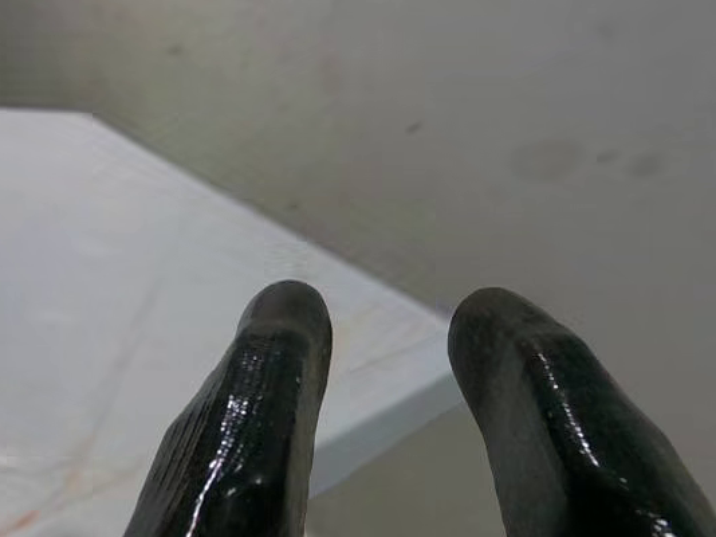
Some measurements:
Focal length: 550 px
The z-distance from the camera to point <330, 61> is 800 millimeters.
The z-distance from the camera to point <296, 132> is 852 millimeters.
Point <272, 50> is more remote from the camera than point <110, 290> by 439 millimeters.
The photo places point <255, 406> at a depth of 62 millimeters.
Along the camera's viewing axis, point <421, 355> is 429 millimeters out.
